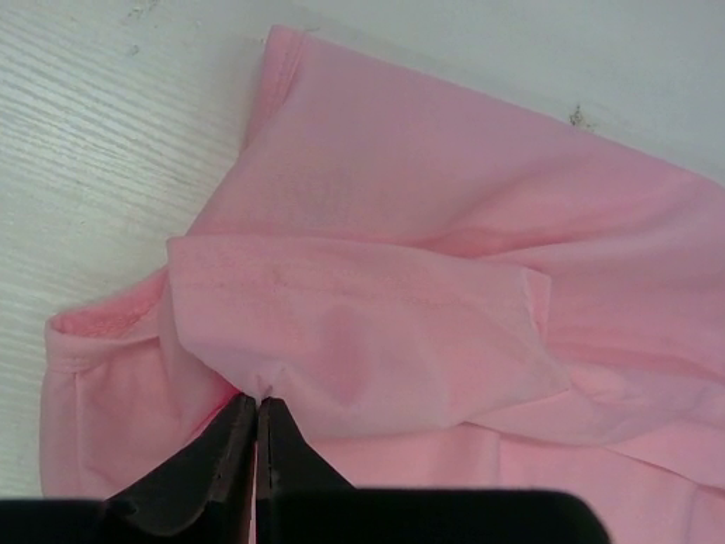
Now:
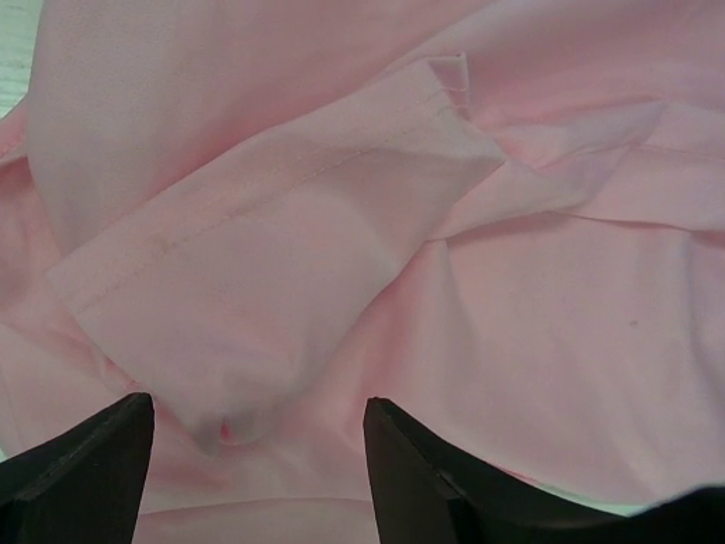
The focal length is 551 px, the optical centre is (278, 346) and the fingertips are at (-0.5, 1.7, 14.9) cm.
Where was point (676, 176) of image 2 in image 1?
[700, 437]
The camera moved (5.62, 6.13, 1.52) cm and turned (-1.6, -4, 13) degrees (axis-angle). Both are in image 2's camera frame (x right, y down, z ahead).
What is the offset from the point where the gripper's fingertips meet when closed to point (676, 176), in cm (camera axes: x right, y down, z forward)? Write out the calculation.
In image 1: (700, 437)
Lens distortion: small
Corrected for the turn = (700, 437) rotated by (1.6, 4, -13) degrees = (772, 319)
Parallax in y = 319 − 176 = 143 px
Pixels from centre = 319 − 346 = -27 px
Depth = (focal length × move down − pixels from centre × move ahead) / parallax = (551 × 6.13 − (-27) × 1.52) / 143 = (3377.63 − (-41.04)) / 143 = 3418.67 / 143 = 23.9 cm
Right of the camera ≈ 17.5 cm
Down from the camera ≈ -7.5 cm
From the fingertips = (right, down, depth) − fingertips = (17.5, -7.5, 23.9) − (-0.5, 1.7, 14.9) = (18.0, -9.2, 9.0) cm
Between the fingers? no
